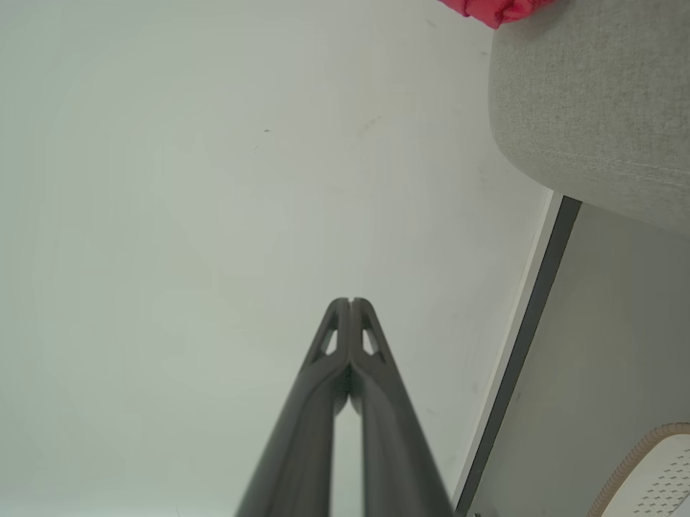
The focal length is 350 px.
how far between the spot at (200, 487) and the seat at (658, 120)
Reply in plain English. -> roughly 1.109 metres
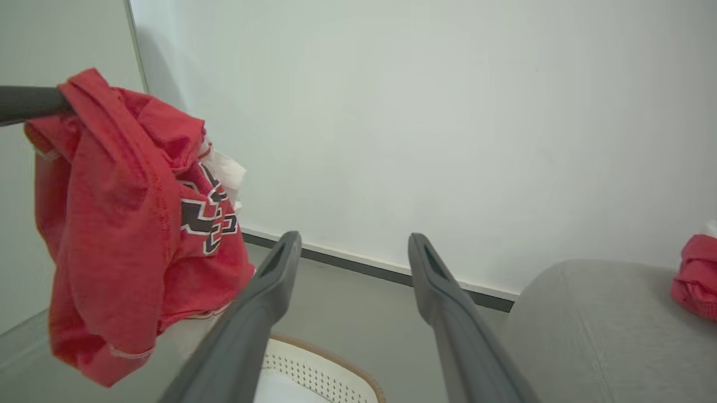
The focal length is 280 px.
how far between the spot at (150, 309) and the spot at (93, 91)
Reply in plain English. -> roughly 0.164 metres
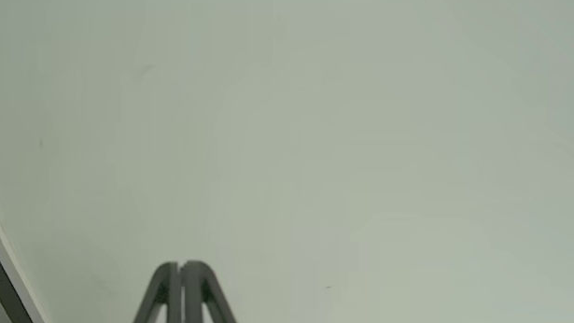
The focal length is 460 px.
how far between the wall at (413, 118) and the spot at (334, 195)
Reply in plain English. -> roughly 0.147 metres
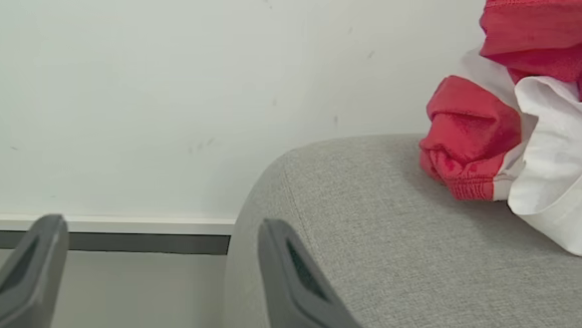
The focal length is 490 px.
how far between the spot at (280, 183) and the spot at (446, 42)
Reply in plain English. -> roughly 0.395 metres
